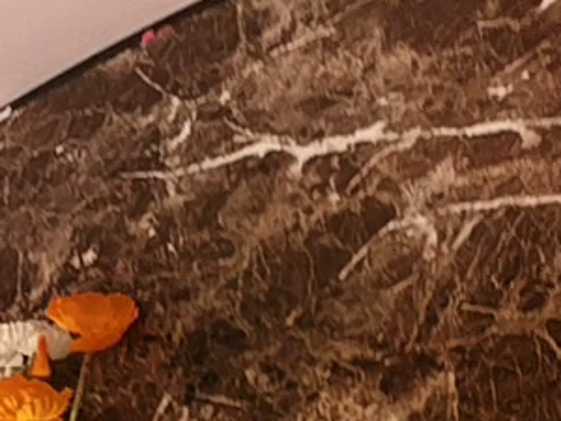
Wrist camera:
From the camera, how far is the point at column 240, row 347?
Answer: 350 mm
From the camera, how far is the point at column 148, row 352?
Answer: 381 mm
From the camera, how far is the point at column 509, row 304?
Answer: 286 mm
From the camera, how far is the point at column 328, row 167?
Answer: 361 mm
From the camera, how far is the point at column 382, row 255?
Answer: 327 mm
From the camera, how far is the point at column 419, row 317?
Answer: 306 mm
